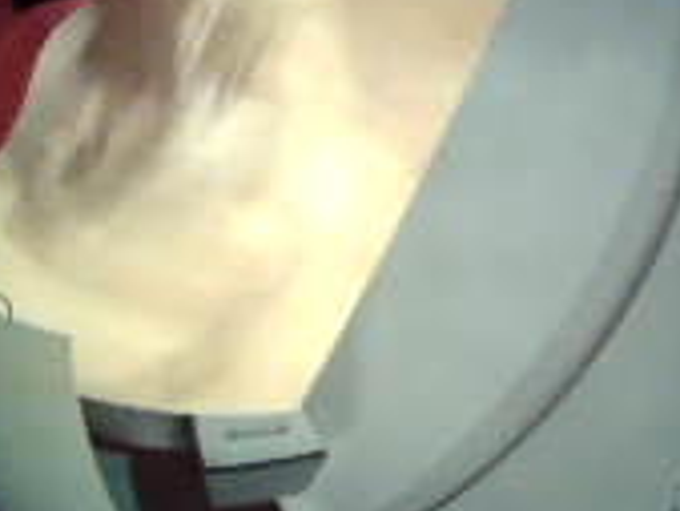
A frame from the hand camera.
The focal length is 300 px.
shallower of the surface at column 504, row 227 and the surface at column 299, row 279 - the surface at column 299, row 279
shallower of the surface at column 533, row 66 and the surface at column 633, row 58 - the surface at column 633, row 58
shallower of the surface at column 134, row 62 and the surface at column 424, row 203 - the surface at column 134, row 62
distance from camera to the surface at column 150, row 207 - 17.5 cm
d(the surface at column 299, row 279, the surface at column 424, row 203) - 56.0 cm
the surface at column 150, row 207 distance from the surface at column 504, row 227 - 60.8 cm
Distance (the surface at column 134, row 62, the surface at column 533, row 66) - 70.4 cm
